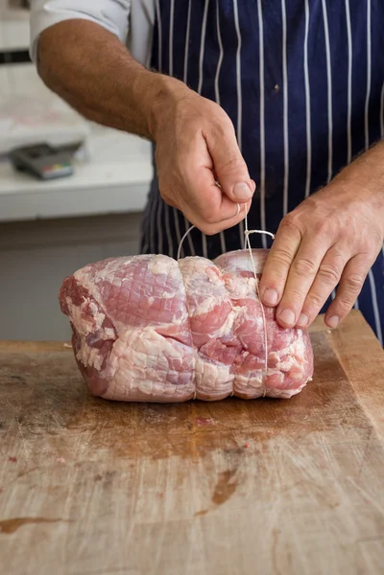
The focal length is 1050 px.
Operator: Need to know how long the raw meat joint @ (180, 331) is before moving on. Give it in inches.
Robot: Around 8.9 inches, longest side.
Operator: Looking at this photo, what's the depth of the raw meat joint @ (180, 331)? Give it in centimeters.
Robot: I'd say 92.5 centimeters.
